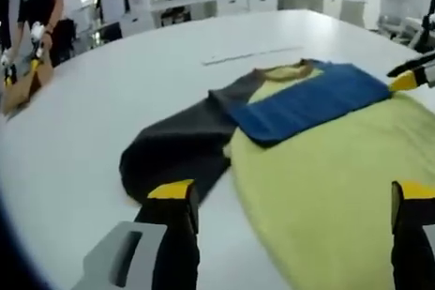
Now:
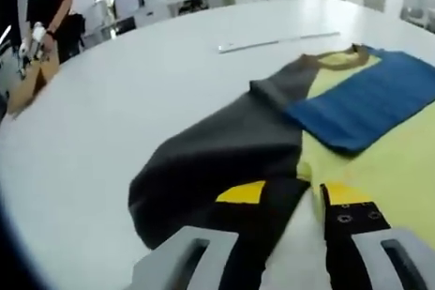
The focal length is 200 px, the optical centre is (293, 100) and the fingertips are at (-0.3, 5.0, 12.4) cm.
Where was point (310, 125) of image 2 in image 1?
[243, 123]
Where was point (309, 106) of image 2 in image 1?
[247, 109]
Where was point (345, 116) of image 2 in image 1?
[272, 117]
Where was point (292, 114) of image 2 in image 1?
[232, 114]
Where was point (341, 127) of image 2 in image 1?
[266, 125]
